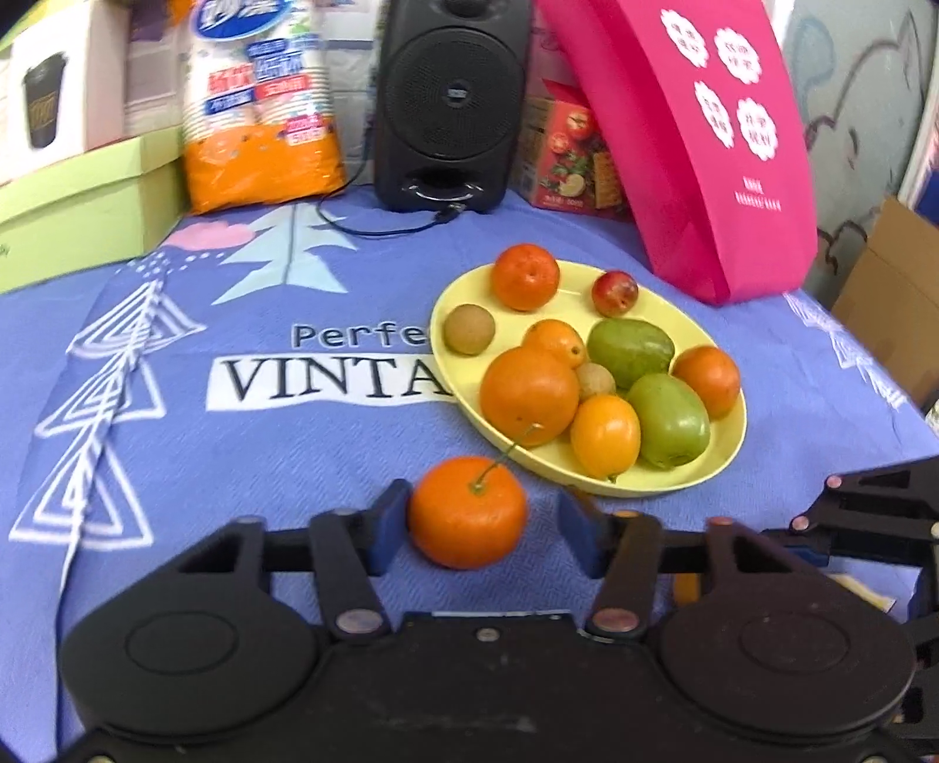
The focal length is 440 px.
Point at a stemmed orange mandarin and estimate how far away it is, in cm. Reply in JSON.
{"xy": [468, 512], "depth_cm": 13.4}
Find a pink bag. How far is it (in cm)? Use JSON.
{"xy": [698, 135], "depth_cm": 29.8}
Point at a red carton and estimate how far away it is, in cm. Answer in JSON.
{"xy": [566, 153], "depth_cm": 37.2}
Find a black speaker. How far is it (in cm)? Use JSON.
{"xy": [448, 99], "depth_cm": 29.8}
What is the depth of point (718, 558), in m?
0.08
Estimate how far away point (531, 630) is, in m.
0.06
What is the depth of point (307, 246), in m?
0.29
